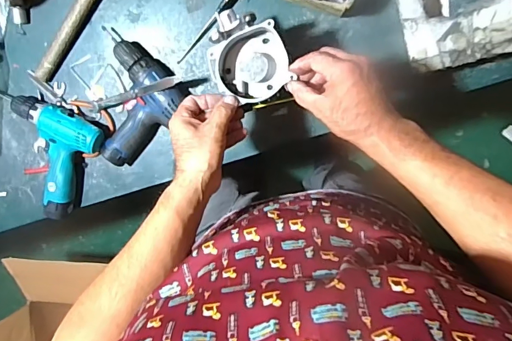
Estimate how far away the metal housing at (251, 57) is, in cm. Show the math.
Edge pixels: (250, 12), (250, 104)
True size ≈ 12.4 cm
Size in pixels = 104 - 12 = 92 px
Focal length ≈ 420 px
Depth = focal length · true size / size in pixels = 420 · 12.4 / 92 = 56.6 cm
